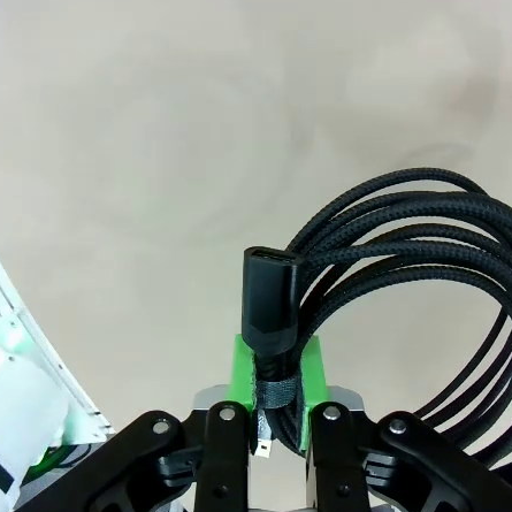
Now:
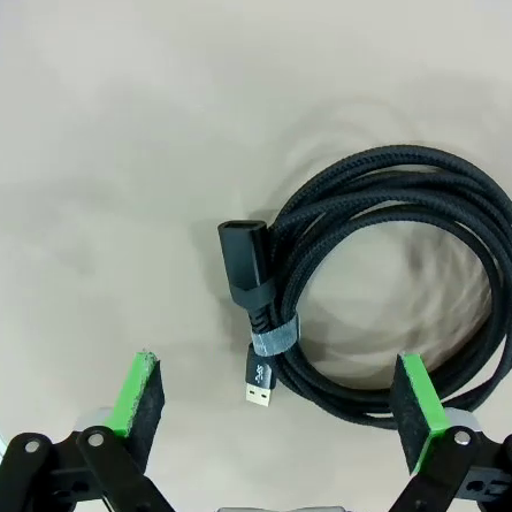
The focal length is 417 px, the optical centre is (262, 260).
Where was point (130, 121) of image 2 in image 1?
out of view
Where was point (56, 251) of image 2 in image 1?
out of view
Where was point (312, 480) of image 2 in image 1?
[228, 34]
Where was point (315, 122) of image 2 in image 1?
out of view
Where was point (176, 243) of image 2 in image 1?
out of view
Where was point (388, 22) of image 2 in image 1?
out of view
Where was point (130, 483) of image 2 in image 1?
on the gripper
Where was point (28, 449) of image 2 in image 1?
on the gripper
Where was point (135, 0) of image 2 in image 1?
out of view
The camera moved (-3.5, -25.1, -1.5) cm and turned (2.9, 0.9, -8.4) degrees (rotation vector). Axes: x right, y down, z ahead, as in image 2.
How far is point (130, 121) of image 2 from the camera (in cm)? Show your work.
Same point in image 1: out of view, so can't triangulate
Depth by eye ~ 15.4 cm
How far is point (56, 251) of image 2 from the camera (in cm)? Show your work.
Same point in image 1: out of view, so can't triangulate
Depth by eye ~ 18.0 cm
